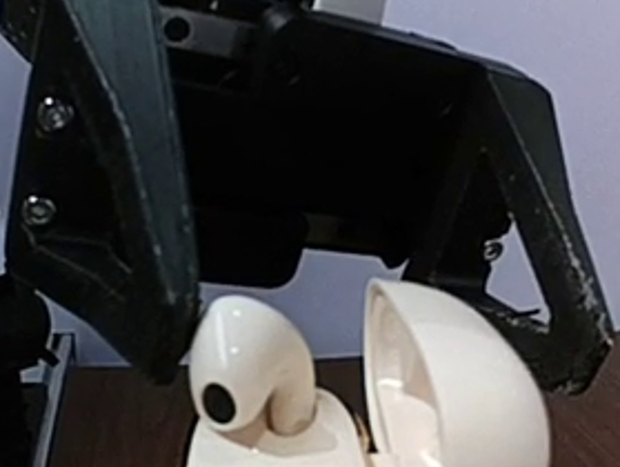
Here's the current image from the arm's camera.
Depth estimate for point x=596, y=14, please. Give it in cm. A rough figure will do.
About 74 cm
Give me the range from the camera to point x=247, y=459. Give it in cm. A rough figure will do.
About 8 cm
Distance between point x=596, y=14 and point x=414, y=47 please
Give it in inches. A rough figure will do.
About 26 in
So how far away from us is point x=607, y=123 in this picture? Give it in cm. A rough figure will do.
About 78 cm
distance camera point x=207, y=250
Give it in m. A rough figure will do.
About 0.18 m
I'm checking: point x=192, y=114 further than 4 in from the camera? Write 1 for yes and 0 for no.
1
